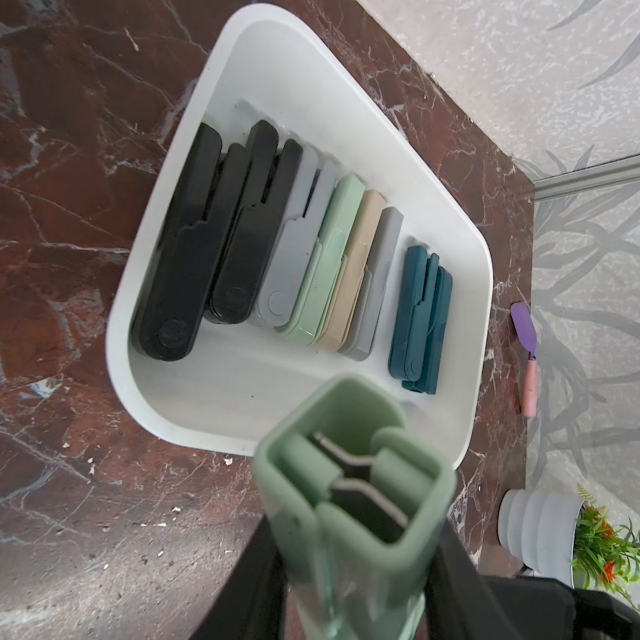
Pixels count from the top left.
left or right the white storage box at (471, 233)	Right
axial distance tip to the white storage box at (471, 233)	329 mm
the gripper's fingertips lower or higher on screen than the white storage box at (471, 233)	Lower
